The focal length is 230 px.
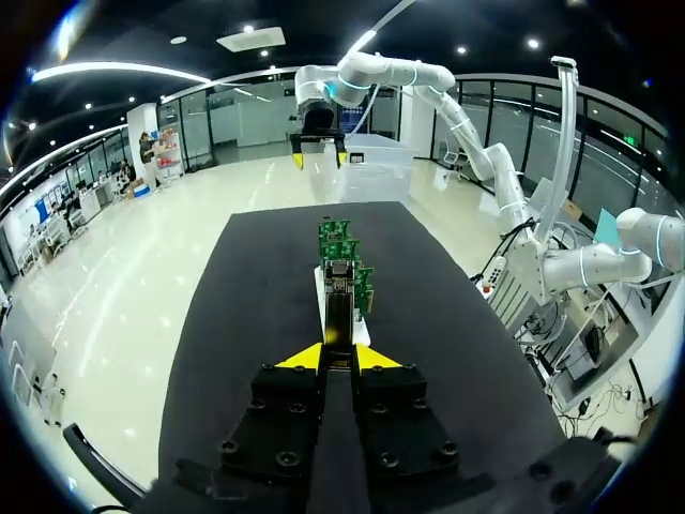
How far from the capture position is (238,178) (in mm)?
3969

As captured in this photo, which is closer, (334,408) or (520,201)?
(334,408)

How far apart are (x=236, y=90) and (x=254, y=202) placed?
3.790 metres

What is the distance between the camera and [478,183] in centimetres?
410.0

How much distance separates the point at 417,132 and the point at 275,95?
11.962 ft

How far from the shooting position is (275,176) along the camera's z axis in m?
3.907

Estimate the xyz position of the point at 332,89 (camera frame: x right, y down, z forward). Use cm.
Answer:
(-3.7, -50.4, 52.3)

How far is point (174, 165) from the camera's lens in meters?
4.238

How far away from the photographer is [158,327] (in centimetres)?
119.4

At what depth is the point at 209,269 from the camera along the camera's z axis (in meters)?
0.533

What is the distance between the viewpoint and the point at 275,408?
2.52 inches

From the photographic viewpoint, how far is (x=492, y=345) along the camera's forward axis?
0.361 meters

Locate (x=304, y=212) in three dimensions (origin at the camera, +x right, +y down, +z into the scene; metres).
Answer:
(-0.151, -0.179, 0.820)

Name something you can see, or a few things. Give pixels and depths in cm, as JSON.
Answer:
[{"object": "module", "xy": [339, 312], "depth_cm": 12.4}]

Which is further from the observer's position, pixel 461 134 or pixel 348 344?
pixel 461 134

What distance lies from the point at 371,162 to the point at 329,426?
2.505 metres

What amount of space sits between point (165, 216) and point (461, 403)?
3.987 meters

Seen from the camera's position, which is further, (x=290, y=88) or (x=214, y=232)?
(x=290, y=88)
